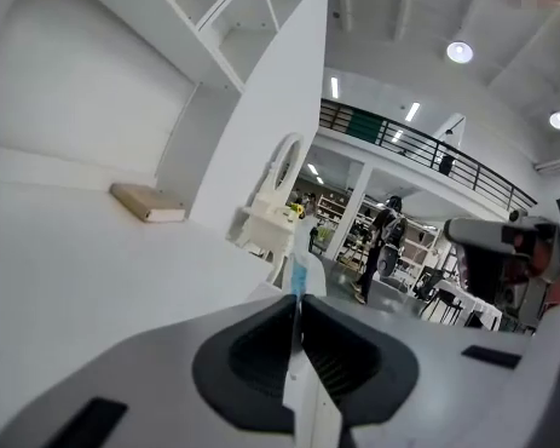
[request] Pick the farther one: the spot at pixel (448, 113) or the spot at pixel (296, 52).
Options: the spot at pixel (448, 113) | the spot at pixel (296, 52)
[reply] the spot at pixel (448, 113)
[request] the camera and the spot at pixel (200, 109) less than 0.3 m apart?
Options: No | Yes
[reply] No
[request] Does the gap between the lens and the spot at pixel (283, 166) exceed 4 m?
Options: No | Yes
[reply] No
[request] How far does the camera sit from the spot at pixel (348, 254)?
Options: 17.89 m | 2.15 m | 8.84 m | 4.36 m
[reply] 4.36 m
[request] Guess how far the spot at pixel (252, 269) is from the lens.
Options: 0.06 m | 0.51 m | 0.25 m | 0.12 m
[reply] 0.51 m
[request] Find the depth of the spot at pixel (307, 135).
Options: 2.19 m | 4.58 m
[reply] 2.19 m
[request] how far apart the spot at pixel (448, 113) and the spot at pixel (252, 269)
Options: 12.43 m | 6.20 m | 3.10 m | 24.91 m
[reply] 6.20 m
[request] The spot at pixel (348, 254) from the spot at pixel (283, 166), distance?
Options: 3.27 m | 1.94 m
[reply] 3.27 m
